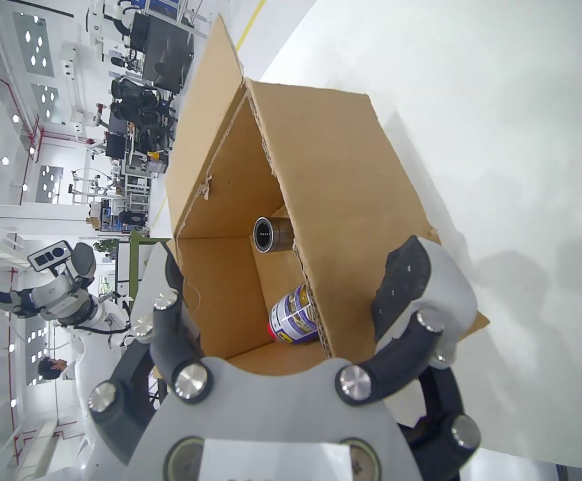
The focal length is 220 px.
range to pixel (146, 86): 350.8 centimetres
pixel (438, 164) camera range: 20.5 centimetres
pixel (306, 97)–pixel (405, 74) distance: 14.1 centimetres
viewer distance to pixel (306, 97): 17.3 centimetres
sensor-to-pixel (184, 45) distance: 307.9 centimetres
depth to pixel (138, 32): 285.9 centimetres
